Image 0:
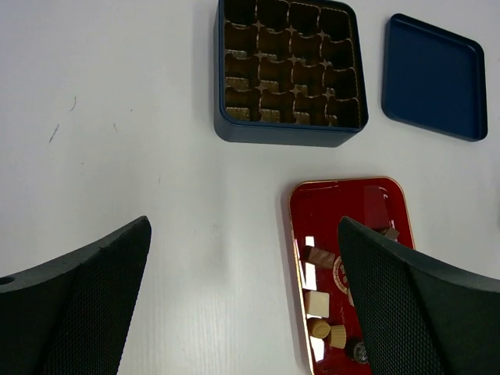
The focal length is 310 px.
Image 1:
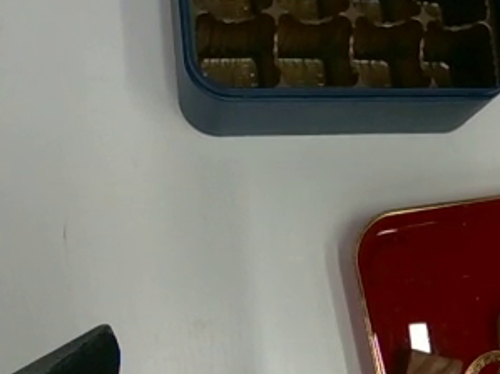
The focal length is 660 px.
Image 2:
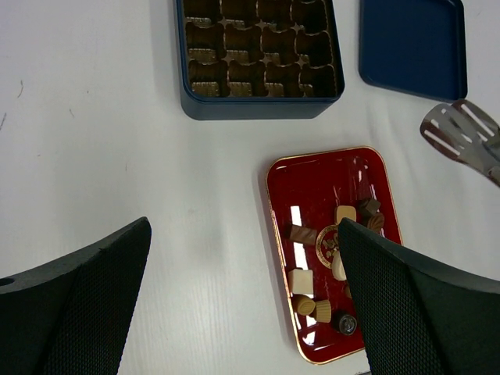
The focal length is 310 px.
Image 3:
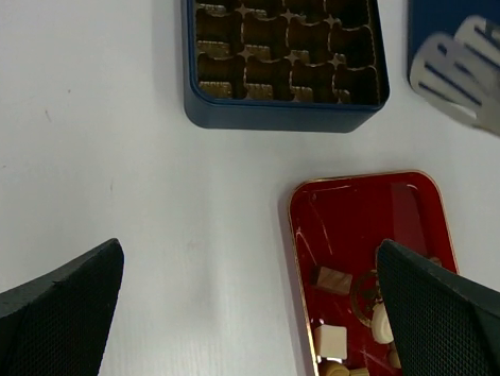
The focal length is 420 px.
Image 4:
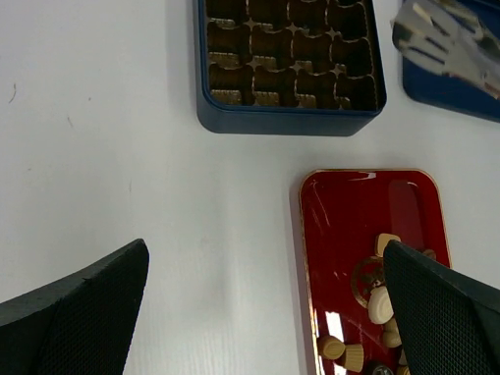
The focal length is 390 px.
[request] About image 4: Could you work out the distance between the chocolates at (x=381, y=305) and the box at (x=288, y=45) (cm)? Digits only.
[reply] 27.7
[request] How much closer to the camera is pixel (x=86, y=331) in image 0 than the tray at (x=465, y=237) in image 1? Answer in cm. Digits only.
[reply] 29.8
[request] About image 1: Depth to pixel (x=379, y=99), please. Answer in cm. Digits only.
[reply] 35.0
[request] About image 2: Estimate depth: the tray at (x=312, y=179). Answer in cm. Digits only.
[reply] 38.5
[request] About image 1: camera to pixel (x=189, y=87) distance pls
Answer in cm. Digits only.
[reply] 34.6
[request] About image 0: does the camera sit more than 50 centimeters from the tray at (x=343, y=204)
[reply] Nope.
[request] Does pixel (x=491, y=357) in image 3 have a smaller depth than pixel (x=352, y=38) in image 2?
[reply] Yep.
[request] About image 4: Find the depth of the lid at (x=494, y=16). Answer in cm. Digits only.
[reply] 52.5
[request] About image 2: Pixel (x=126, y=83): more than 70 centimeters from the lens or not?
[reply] Nope.
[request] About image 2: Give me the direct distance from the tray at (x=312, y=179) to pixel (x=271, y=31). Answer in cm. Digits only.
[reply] 18.2
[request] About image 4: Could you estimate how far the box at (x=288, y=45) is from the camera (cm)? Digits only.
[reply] 39.1
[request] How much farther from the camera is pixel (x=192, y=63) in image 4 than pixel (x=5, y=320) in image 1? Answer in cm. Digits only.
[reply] 6.6
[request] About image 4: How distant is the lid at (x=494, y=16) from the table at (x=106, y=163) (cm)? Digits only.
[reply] 54.6
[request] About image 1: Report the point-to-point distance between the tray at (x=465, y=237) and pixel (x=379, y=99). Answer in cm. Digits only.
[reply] 10.7
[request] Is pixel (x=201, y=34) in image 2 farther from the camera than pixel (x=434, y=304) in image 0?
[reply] Yep.
